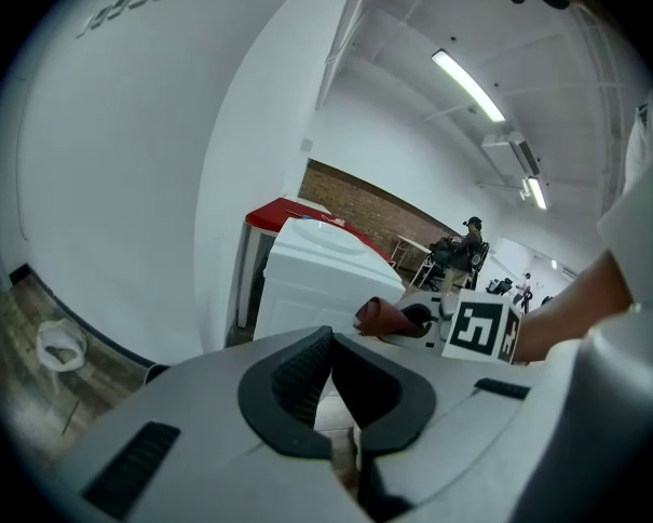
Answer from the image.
Please compare the surface at [429, 134] and the surface at [413, 367] and say which is nearer to the camera.

The surface at [413, 367].

If you stretched a string from the surface at [334, 162] straight to the surface at [337, 272], how long would it be?

2604 mm.

How far from the camera would you say the surface at [334, 162] is?

2333 mm.

